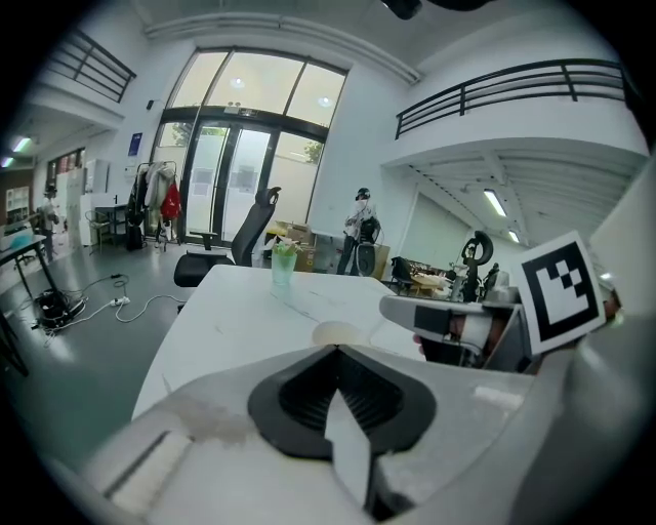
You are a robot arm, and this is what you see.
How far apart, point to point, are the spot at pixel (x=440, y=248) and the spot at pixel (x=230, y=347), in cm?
Straight line: 480.1 centimeters.

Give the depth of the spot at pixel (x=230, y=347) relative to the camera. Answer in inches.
I'd estimate 8.6 inches.

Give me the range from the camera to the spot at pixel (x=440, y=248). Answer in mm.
It's roughly 3753 millimeters from the lens.

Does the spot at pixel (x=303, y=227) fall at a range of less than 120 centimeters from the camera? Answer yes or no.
No.

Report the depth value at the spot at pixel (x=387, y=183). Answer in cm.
It's 272.7 centimeters away.

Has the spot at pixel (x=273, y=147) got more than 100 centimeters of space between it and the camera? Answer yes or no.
Yes.

